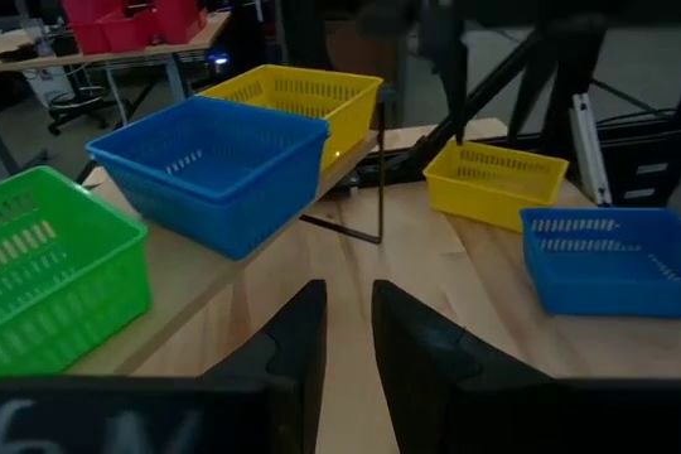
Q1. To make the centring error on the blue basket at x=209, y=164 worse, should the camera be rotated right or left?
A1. right

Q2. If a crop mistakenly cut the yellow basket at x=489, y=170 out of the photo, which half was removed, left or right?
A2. right

